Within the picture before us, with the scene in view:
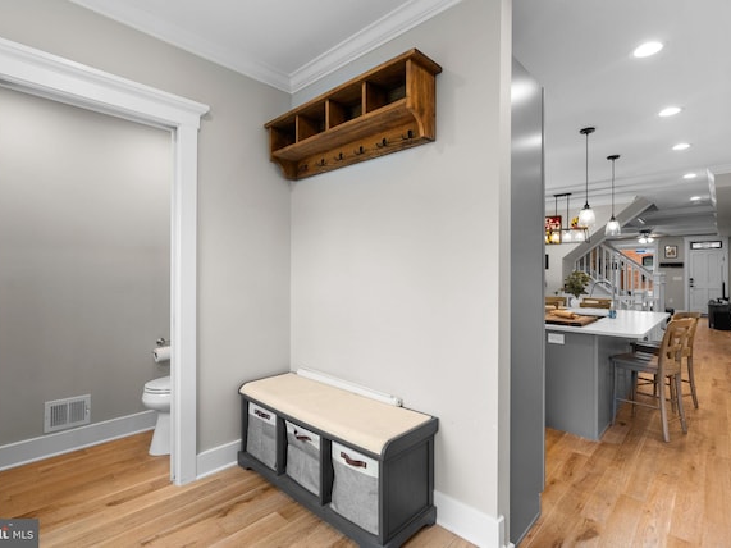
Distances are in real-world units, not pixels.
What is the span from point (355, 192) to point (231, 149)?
2.78ft

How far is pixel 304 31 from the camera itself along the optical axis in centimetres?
223

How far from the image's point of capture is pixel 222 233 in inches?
96.4

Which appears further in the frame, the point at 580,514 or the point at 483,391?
the point at 580,514

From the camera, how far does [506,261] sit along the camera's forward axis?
1.76 metres

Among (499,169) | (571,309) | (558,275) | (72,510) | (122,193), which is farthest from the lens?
(558,275)

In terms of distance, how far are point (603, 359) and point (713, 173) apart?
145 inches

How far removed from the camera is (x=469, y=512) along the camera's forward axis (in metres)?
1.82

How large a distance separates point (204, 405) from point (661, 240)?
48.3ft

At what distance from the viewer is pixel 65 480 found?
91.9 inches

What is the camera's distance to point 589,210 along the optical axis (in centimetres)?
448

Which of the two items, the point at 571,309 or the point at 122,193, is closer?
the point at 122,193

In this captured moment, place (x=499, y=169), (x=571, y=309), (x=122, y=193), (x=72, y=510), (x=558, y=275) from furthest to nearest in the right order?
(x=558, y=275) > (x=571, y=309) > (x=122, y=193) > (x=72, y=510) > (x=499, y=169)

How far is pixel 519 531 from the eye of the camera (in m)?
1.88

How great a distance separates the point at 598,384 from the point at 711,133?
2.85 meters

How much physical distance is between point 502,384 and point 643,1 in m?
2.02

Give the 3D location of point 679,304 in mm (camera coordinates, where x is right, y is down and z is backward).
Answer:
(9630, 926, -12311)

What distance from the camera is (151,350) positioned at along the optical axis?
3.19m

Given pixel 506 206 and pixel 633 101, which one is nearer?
pixel 506 206

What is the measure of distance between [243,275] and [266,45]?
1412mm

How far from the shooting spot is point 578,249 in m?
7.43

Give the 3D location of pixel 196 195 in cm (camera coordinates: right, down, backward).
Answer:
(-100, -46, -232)

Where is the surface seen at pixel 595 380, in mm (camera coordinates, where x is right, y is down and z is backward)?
(1759, 817, -3052)
